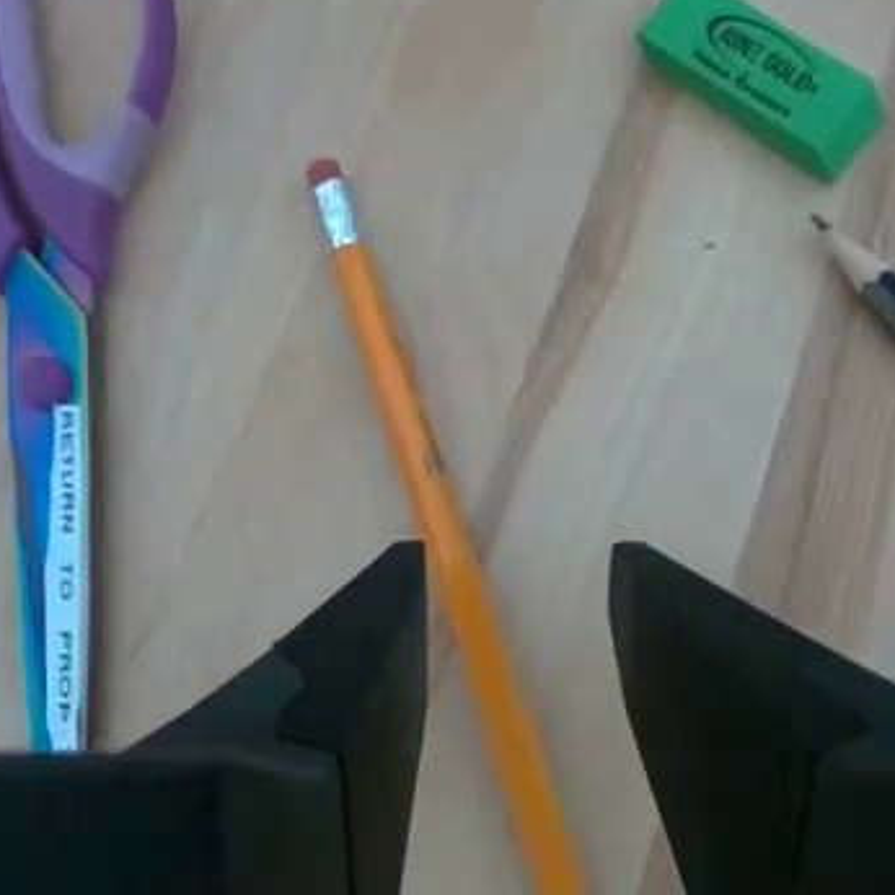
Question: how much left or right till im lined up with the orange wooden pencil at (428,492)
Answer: 1.4 centimeters left

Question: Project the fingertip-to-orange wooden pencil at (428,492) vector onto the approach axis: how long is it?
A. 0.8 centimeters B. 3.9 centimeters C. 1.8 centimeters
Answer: B. 3.9 centimeters

